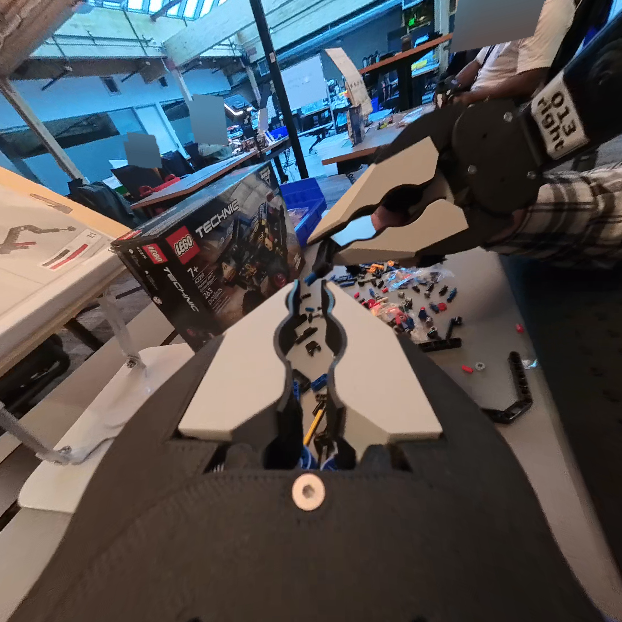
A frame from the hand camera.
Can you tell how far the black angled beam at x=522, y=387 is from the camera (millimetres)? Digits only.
223
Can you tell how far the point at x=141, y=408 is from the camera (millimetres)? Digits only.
69
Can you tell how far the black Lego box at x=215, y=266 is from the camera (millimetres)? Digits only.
302
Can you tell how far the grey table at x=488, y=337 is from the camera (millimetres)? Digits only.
278
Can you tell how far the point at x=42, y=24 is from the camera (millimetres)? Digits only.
3754
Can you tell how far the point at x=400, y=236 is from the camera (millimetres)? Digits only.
169
